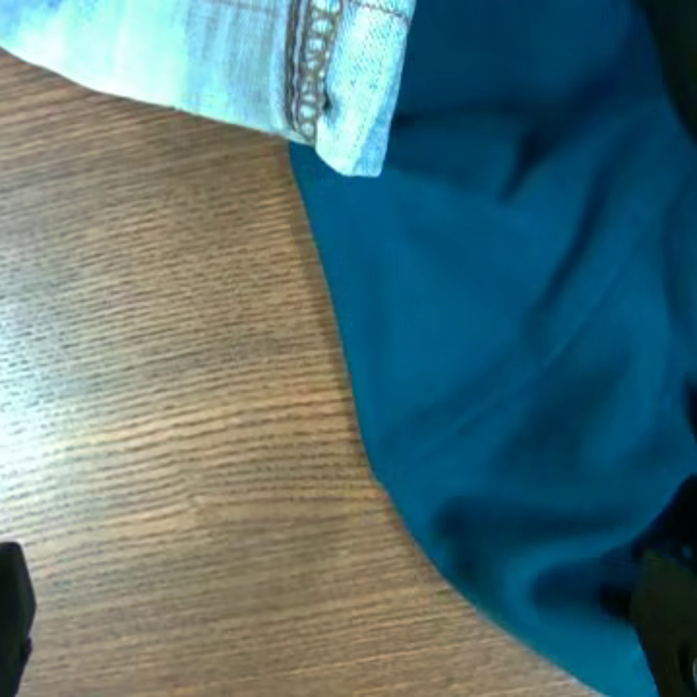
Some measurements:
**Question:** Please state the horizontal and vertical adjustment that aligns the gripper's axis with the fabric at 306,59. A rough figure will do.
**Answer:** Left by 0.01 m, up by 0.07 m

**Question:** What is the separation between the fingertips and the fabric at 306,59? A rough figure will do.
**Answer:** Around 0.09 m

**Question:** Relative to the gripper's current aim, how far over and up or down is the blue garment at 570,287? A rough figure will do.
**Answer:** Right by 0.05 m, up by 0.02 m

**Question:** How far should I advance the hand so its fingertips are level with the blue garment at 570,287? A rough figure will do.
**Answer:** Around 0.08 m

